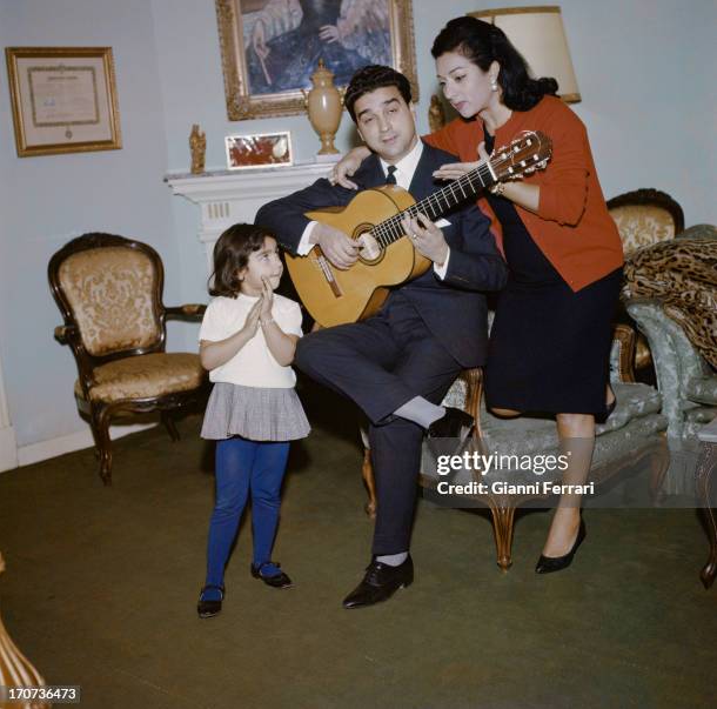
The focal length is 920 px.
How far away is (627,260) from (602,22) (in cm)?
157

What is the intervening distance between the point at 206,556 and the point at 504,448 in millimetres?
1125

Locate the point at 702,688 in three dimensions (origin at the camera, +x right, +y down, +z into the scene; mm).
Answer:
(854, 829, 2279)

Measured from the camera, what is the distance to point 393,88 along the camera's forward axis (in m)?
2.87

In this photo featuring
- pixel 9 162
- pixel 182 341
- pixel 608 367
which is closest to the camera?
pixel 608 367

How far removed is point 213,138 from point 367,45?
0.94 m

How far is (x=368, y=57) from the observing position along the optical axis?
15.6ft

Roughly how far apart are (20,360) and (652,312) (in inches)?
112

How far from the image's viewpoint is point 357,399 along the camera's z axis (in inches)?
109

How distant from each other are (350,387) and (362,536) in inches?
30.2

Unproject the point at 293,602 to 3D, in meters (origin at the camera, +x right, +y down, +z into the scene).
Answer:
(-0.20, 0.77, 2.85)

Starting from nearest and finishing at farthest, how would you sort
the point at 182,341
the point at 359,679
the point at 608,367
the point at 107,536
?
the point at 359,679 → the point at 608,367 → the point at 107,536 → the point at 182,341

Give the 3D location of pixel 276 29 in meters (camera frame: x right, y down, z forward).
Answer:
(-0.42, -1.67, 4.71)

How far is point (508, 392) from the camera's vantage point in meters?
2.93

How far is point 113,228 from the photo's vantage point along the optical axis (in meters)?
4.62

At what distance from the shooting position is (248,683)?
243cm

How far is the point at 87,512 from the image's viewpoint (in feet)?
12.2

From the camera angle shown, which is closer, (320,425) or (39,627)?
(39,627)

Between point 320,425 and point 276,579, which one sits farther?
point 320,425

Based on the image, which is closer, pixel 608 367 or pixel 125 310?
pixel 608 367

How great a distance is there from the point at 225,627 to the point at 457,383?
114 cm

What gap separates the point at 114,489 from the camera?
3.95m

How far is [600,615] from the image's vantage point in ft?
8.72
